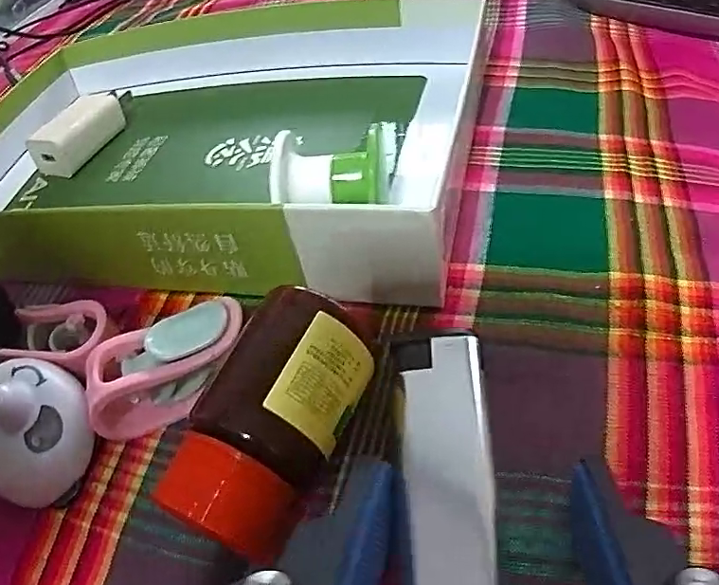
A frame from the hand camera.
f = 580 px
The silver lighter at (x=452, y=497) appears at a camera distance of 108 mm.
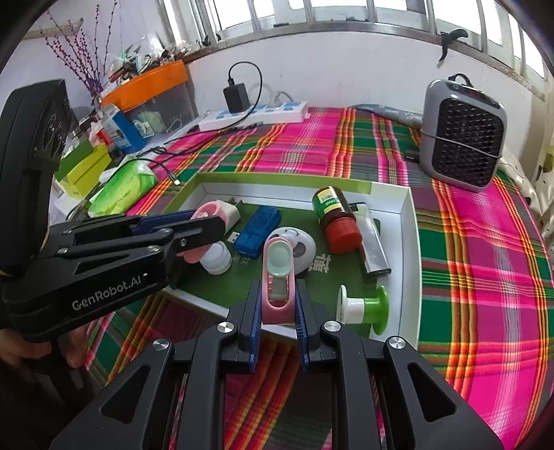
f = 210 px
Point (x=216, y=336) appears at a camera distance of 72 mm.
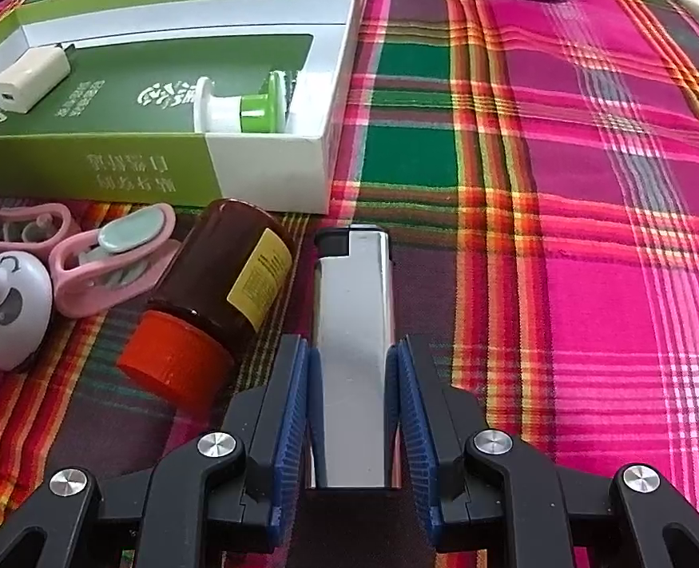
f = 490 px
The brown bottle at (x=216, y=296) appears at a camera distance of 122 mm.
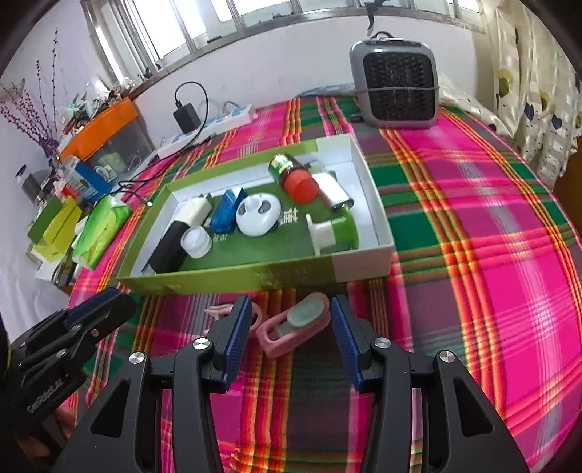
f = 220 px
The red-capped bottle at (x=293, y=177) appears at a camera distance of 192 mm.
